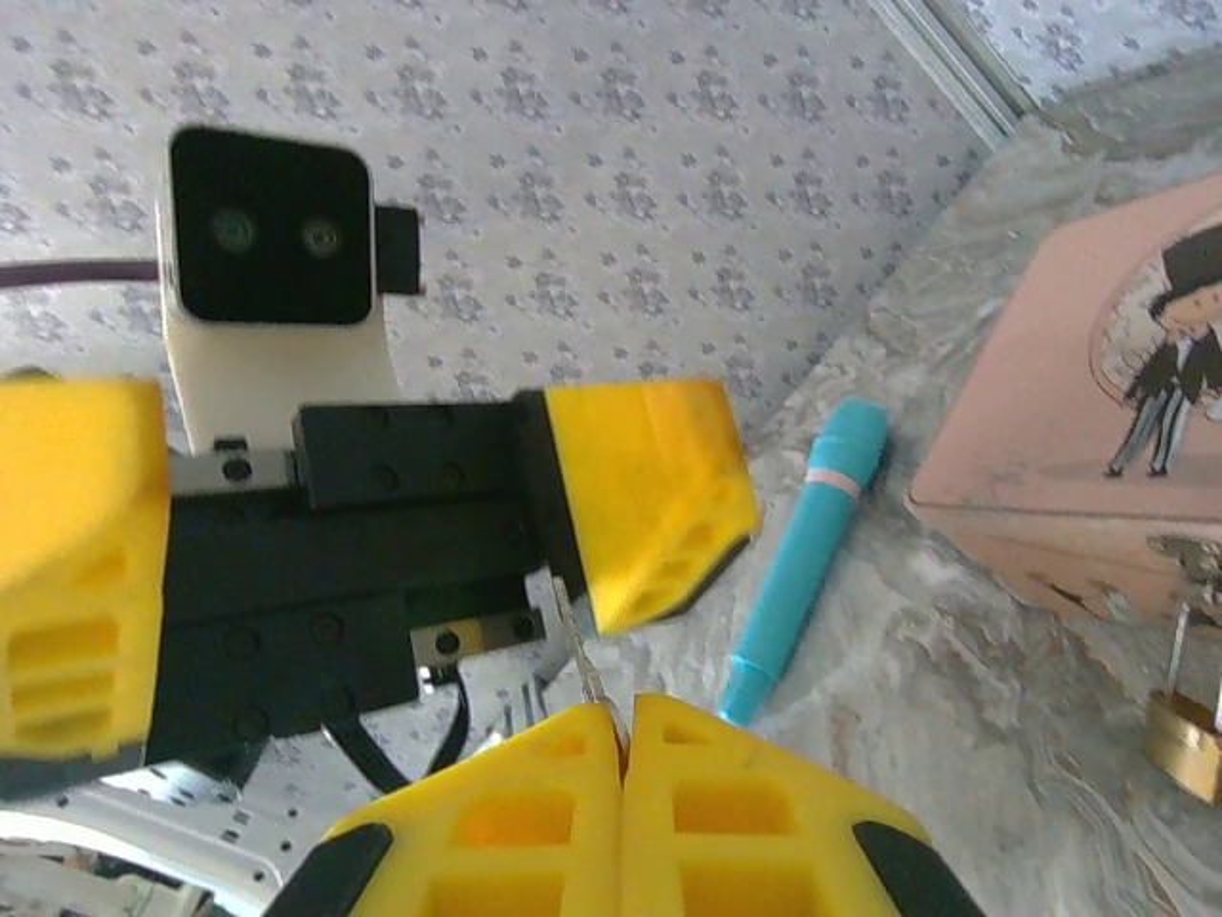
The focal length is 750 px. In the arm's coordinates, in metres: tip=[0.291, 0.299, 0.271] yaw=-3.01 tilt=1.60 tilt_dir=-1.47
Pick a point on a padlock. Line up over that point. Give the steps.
Padlock: pixel (1188, 742)
Spot straight below the gripper: (622, 741)
Offset right in the image ≈ 0.045 m
Offset up in the image ≈ 0.121 m
Image right, in the arm's axes = (cos(yaw), sin(yaw)) = (cos(-3.01), sin(-3.01)) = (-0.991, -0.131)
Image up, in the arm's axes = (-sin(yaw), cos(yaw)) = (0.131, -0.991)
Move = offset right · image right + offset up · image up = 0.045 · (-0.991, -0.131) + 0.121 · (0.131, -0.991) = (-0.029, -0.126) m
Goal = tip + move = (0.291, 0.299) + (-0.029, -0.126) = (0.262, 0.173) m
Distance to move = √((-0.029)² + (-0.126)²) = 0.129 m
Lined up before moving (within 0.02 m)? 0.129 ≥ 0.02, so no
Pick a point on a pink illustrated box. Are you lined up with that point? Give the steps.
Pink illustrated box: pixel (1070, 423)
Spot straight below the gripper: (622, 741)
Offset right in the image ≈ 0.099 m
Offset up in the image ≈ 0.203 m
Image right, in the arm's axes = (cos(yaw), sin(yaw)) = (cos(-3.01), sin(-3.01)) = (-0.991, -0.131)
Image up, in the arm's axes = (-sin(yaw), cos(yaw)) = (0.131, -0.991)
Move = offset right · image right + offset up · image up = 0.099 · (-0.991, -0.131) + 0.203 · (0.131, -0.991) = (-0.072, -0.214) m
Goal = tip + move = (0.291, 0.299) + (-0.072, -0.214) = (0.219, 0.085) m
Distance to move = √((-0.072)² + (-0.214)²) = 0.226 m
Lined up (within 0.02 m)? 0.226 ≥ 0.02, so no
